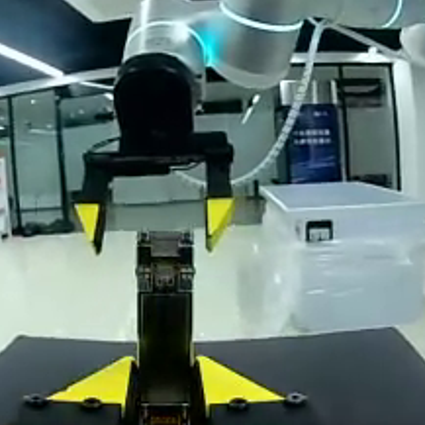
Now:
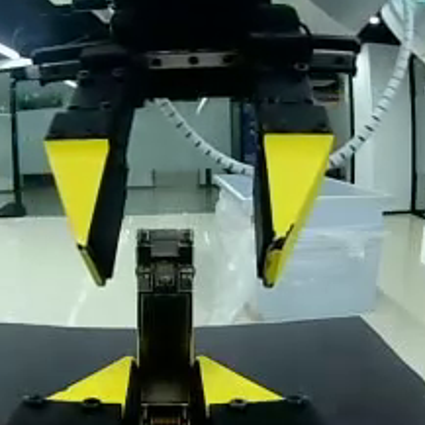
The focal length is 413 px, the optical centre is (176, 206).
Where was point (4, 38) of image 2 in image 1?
[46, 57]
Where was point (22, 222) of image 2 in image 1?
[70, 238]
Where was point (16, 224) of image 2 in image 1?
[64, 240]
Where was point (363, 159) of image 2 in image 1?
[408, 165]
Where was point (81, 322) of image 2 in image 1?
[129, 336]
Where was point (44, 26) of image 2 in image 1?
[85, 43]
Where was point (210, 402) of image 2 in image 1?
on the gripper
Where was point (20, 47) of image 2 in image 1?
[63, 65]
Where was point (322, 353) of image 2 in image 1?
[352, 365]
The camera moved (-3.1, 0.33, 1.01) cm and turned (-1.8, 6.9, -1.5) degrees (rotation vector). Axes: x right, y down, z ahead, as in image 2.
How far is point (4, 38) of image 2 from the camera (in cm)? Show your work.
Match in image 1: (46, 57)
Lens distortion: too large to triangulate
Depth by eye ≈ 478.1 cm
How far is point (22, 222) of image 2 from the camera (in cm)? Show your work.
Match in image 1: (70, 238)
Lens distortion: too large to triangulate
Depth by eye ≈ 539.9 cm
